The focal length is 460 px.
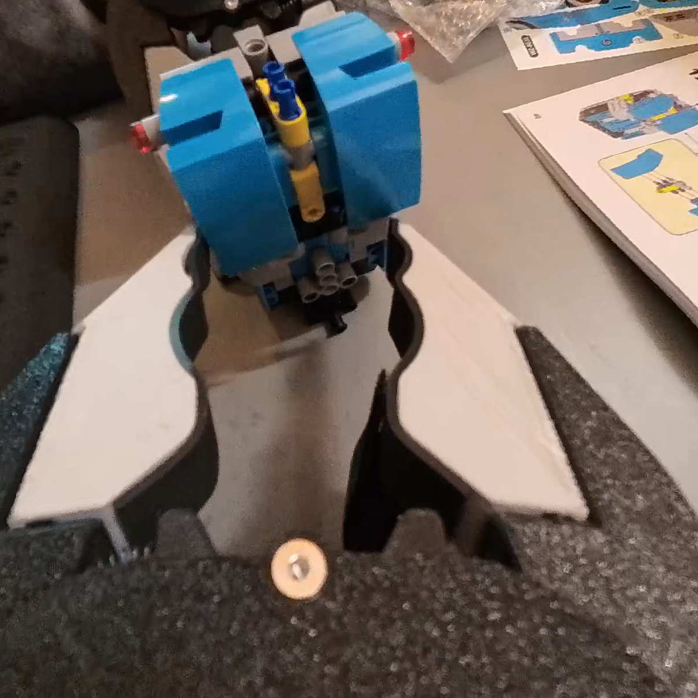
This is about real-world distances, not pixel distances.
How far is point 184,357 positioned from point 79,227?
0.657ft

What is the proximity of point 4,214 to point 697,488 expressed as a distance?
317mm

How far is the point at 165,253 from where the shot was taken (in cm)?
10.8

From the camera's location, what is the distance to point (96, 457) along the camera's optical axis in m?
0.068

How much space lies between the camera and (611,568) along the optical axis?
0.063m

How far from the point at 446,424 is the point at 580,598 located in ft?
0.084

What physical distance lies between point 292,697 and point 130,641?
0.055 ft

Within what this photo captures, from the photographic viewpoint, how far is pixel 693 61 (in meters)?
0.249

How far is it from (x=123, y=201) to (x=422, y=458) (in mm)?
237

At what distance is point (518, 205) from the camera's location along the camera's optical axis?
22.5 centimetres

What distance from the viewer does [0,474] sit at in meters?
0.065

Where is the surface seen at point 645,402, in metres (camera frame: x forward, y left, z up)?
(0.192, -0.109, -0.017)

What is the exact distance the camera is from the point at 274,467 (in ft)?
0.617

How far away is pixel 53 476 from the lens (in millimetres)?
65

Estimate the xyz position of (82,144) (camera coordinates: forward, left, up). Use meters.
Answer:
(0.255, 0.166, 0.127)

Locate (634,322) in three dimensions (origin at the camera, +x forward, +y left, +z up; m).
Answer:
(0.203, -0.115, 0.014)

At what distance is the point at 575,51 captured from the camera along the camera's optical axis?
0.261 metres
